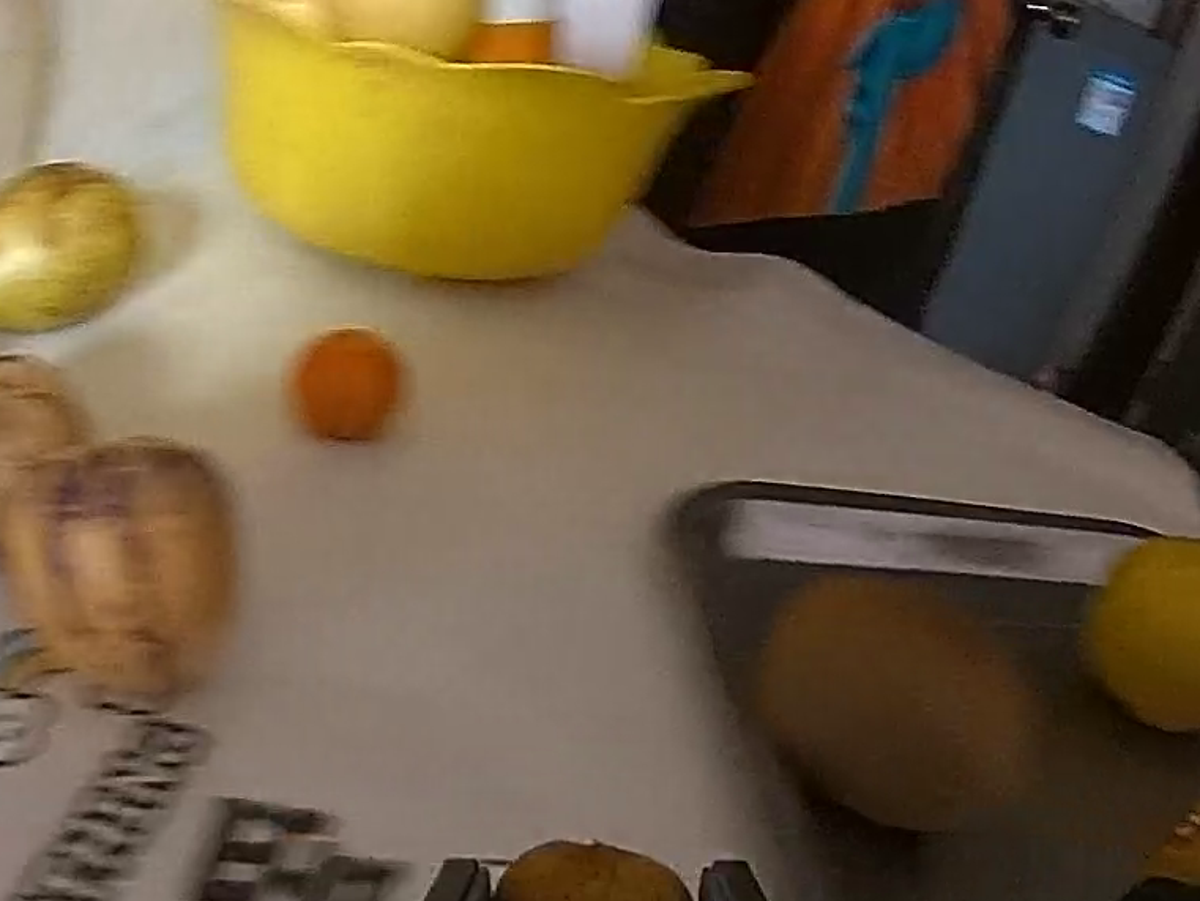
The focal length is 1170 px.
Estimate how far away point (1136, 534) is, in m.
0.377
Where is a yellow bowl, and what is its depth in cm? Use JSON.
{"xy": [458, 179], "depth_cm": 38.2}
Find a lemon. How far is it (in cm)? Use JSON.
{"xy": [1191, 631], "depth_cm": 28.4}
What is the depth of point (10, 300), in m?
0.310
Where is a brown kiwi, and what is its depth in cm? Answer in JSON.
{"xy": [899, 699], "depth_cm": 23.9}
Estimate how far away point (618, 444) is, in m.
0.370
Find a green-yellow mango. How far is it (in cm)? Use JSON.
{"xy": [40, 250], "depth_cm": 30.7}
